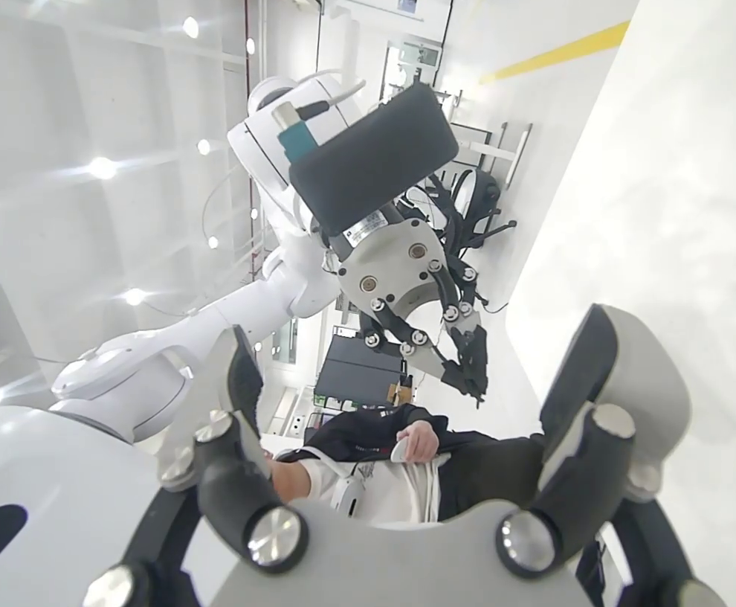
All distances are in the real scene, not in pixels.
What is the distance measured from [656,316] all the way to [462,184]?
2967mm

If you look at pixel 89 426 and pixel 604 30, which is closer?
pixel 89 426

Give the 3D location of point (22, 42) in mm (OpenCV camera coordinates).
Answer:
(-3039, -2331, 3299)

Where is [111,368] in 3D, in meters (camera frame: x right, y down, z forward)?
(-0.305, 0.078, 0.439)

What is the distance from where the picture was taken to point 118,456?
0.350 meters

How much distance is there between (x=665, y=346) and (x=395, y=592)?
12.27 inches

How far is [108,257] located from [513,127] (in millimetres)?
4761

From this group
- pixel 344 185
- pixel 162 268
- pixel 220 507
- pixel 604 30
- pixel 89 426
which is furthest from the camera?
pixel 162 268

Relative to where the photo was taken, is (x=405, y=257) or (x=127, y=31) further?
(x=127, y=31)

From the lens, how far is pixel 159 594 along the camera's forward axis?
0.067 meters

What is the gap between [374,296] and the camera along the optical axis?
0.221m

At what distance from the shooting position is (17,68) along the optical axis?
3311mm

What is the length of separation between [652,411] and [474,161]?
3.695 metres

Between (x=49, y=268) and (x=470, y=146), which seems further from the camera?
(x=49, y=268)

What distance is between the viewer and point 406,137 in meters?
0.141

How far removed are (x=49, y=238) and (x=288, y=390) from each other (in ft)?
12.372

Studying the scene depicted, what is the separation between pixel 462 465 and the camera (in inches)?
34.56

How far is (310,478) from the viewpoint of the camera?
90.4cm

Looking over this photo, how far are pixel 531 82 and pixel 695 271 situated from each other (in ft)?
10.400

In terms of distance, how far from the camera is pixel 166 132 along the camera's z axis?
469.5 cm

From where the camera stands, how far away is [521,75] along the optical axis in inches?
113.00

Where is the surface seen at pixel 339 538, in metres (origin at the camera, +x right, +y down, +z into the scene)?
(-0.005, 0.044, 0.063)

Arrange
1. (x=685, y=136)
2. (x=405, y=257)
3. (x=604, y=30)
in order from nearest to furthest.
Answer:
(x=405, y=257) → (x=685, y=136) → (x=604, y=30)
